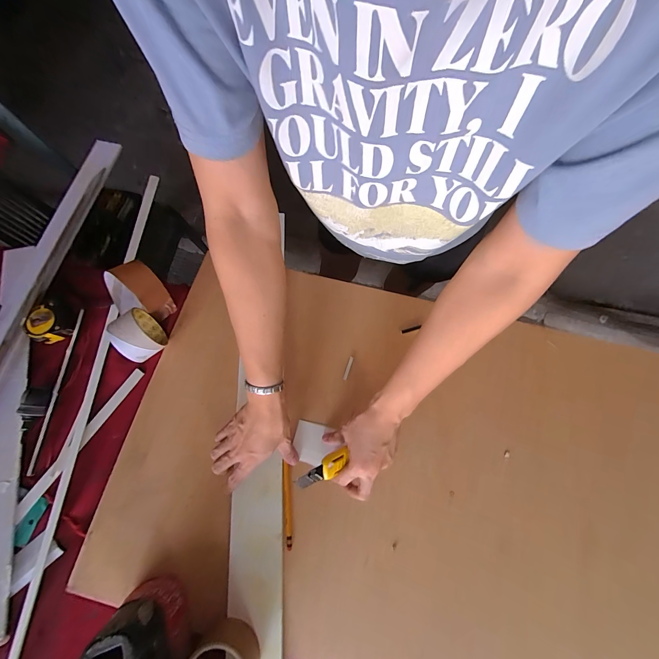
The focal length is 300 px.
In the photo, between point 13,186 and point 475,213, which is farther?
point 13,186

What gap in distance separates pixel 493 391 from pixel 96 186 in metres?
0.874

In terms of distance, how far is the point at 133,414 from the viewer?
20.39 inches

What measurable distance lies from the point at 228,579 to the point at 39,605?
0.281 metres

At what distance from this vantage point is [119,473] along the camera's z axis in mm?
485

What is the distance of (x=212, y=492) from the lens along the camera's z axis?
0.479 m

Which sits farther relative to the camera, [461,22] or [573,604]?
[573,604]

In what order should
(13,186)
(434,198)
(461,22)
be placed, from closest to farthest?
1. (461,22)
2. (434,198)
3. (13,186)

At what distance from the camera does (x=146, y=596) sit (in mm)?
407

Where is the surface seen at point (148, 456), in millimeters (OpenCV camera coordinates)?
(-292, 204, 490)

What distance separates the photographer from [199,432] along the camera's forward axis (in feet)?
1.648

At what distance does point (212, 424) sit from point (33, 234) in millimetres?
1065

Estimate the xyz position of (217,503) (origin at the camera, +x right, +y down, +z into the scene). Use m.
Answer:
(-0.175, 0.272, 0.475)

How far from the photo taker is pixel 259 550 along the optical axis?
0.450m

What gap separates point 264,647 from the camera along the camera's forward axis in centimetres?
41.8

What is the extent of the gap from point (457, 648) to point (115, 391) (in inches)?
25.82

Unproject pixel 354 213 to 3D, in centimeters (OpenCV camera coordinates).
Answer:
(2.8, -13.3, 34.9)

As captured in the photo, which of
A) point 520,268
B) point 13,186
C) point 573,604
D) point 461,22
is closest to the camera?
point 461,22

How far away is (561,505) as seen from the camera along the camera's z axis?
1.583ft

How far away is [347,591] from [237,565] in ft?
0.542

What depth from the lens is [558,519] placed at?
1.554 feet

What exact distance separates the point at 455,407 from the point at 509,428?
94 millimetres

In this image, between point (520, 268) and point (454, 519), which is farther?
point (454, 519)
